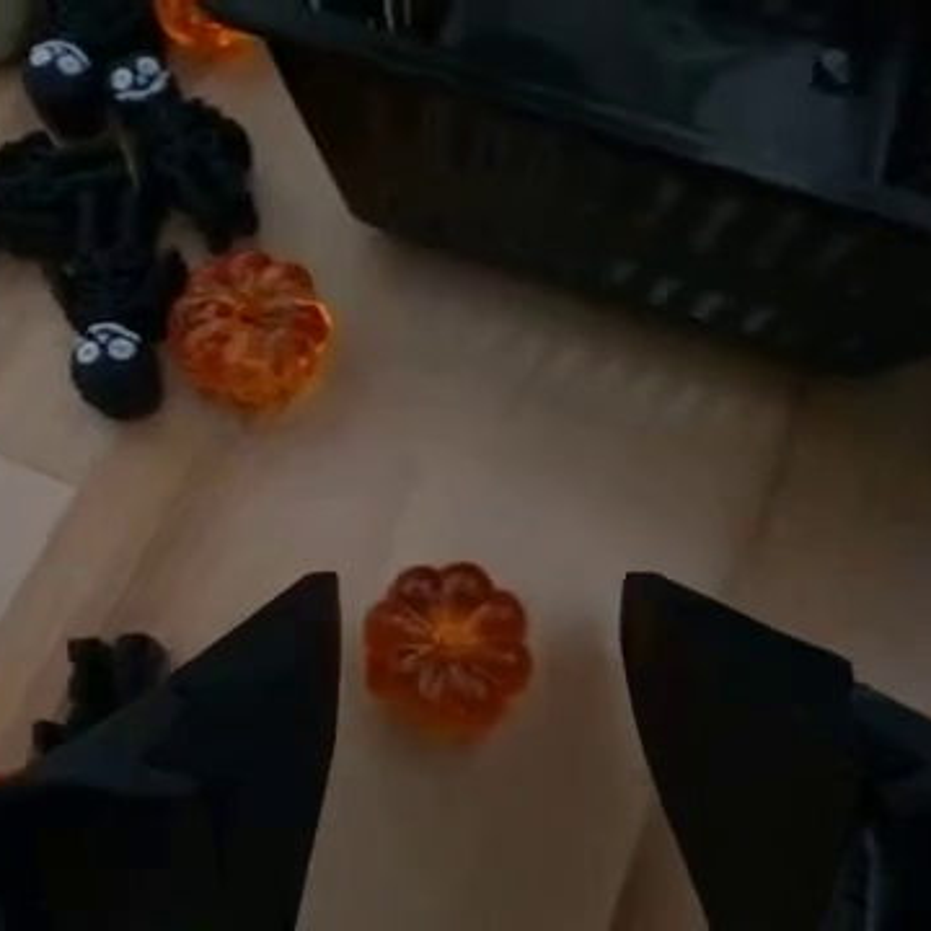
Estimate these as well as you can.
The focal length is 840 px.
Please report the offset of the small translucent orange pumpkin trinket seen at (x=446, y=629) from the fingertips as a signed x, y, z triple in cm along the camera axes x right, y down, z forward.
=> (-0.7, 0.2, 0.4)
